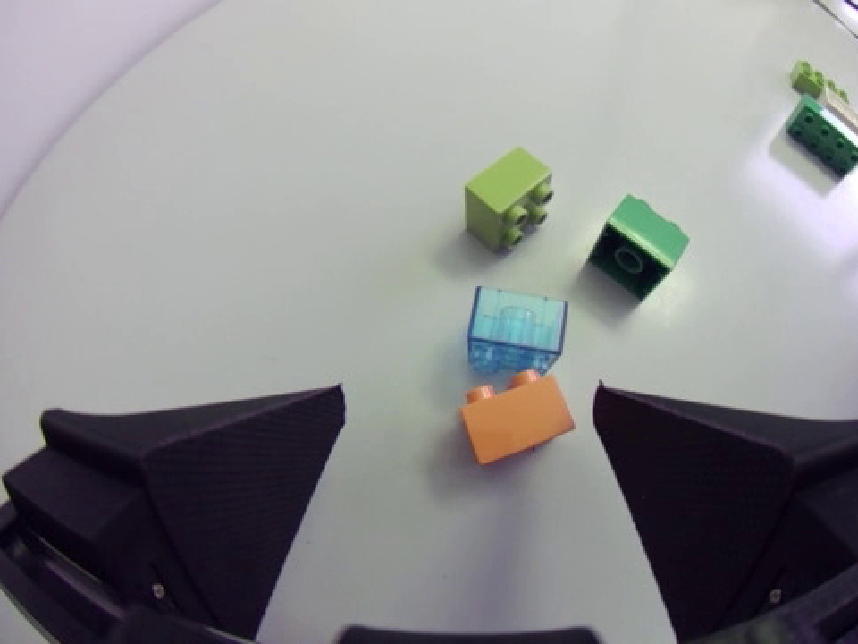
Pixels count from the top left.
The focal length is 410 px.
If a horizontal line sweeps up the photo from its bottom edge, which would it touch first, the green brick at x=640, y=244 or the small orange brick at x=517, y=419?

the small orange brick

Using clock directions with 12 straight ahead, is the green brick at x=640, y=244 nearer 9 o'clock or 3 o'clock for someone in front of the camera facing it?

9 o'clock

